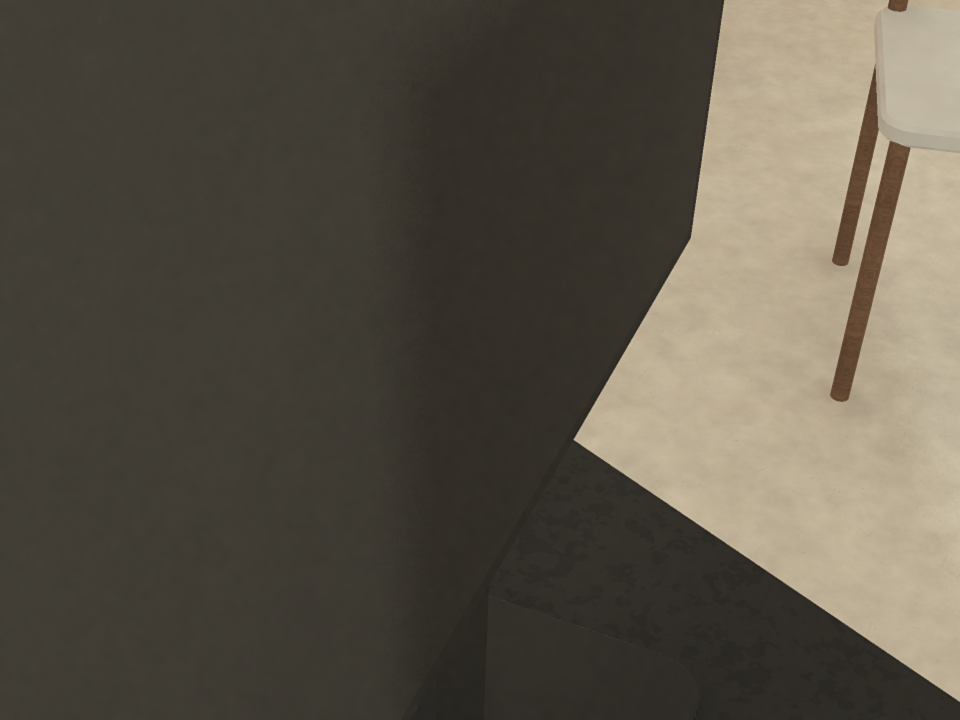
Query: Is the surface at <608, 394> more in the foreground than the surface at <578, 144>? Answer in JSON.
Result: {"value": false}
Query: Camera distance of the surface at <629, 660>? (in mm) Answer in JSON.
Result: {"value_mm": 674}
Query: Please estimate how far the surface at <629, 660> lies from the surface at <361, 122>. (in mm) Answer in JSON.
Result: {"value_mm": 429}
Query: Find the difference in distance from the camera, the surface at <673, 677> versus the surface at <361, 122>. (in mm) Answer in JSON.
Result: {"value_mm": 352}
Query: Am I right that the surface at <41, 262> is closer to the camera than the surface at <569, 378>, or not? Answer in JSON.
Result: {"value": true}
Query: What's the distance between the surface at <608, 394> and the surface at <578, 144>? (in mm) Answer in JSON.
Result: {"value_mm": 1516}
